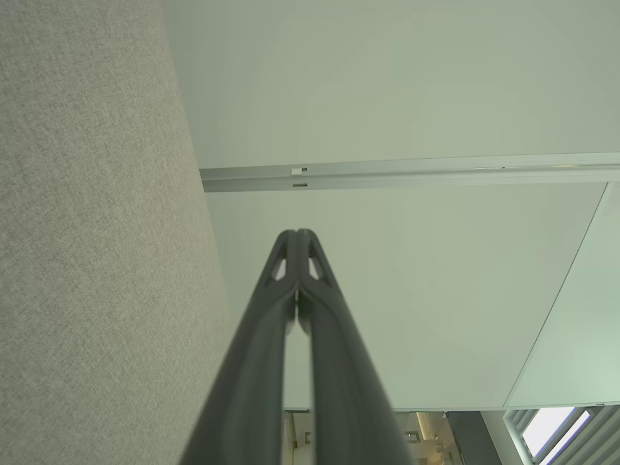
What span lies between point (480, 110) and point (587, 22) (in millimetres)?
222

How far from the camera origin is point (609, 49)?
573mm

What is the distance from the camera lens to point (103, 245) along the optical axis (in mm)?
203

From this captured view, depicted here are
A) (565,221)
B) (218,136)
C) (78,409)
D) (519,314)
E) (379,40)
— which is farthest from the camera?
(519,314)

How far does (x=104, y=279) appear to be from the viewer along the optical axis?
0.670 ft

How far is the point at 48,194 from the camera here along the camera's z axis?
0.520ft

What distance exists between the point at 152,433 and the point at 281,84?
0.602 m

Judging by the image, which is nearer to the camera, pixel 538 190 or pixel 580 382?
pixel 538 190

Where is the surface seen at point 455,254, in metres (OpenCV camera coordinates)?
(0.382, 0.054, 0.841)

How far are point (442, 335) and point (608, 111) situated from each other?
0.703m

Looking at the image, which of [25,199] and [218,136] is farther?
[218,136]

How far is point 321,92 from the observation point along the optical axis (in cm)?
62.6

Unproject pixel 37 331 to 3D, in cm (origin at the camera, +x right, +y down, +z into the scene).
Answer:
(-14.4, 5.3, 15.3)

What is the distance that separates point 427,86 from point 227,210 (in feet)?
1.730

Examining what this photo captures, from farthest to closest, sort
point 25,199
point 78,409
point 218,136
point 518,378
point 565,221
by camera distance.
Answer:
point 518,378, point 565,221, point 218,136, point 78,409, point 25,199

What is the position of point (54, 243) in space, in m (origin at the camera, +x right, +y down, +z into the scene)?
(-0.143, 0.006, 0.163)

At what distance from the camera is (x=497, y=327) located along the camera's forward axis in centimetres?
98.2

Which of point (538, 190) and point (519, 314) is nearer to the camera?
point (538, 190)

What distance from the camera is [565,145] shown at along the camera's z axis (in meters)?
0.675

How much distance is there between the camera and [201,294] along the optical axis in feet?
1.246

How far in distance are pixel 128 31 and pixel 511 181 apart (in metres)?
0.779

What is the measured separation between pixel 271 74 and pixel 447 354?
991mm

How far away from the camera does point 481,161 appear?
2.288 ft
